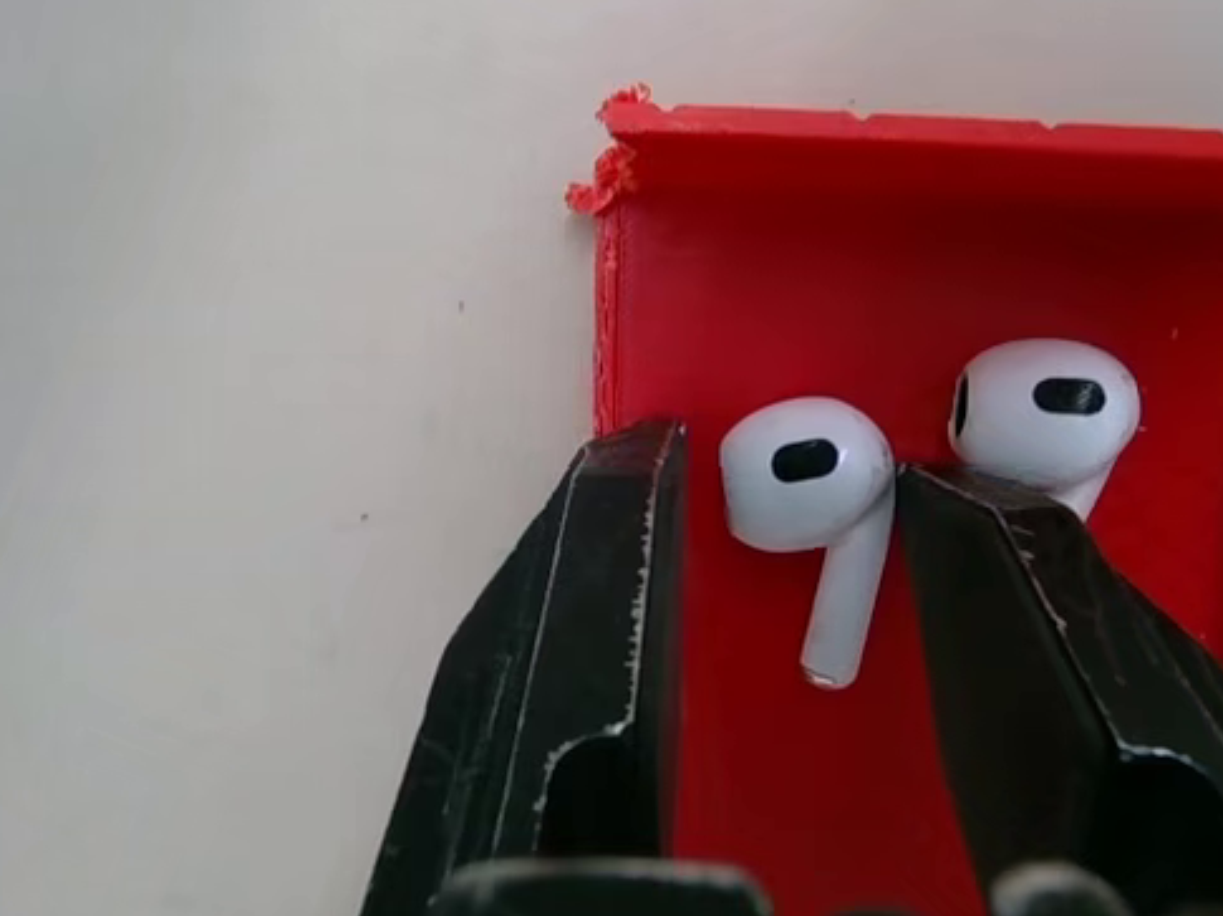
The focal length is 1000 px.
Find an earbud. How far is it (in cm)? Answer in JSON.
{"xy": [810, 470], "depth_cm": 10.0}
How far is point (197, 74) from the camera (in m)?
0.113
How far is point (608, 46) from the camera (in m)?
0.112
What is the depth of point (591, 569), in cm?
6.9
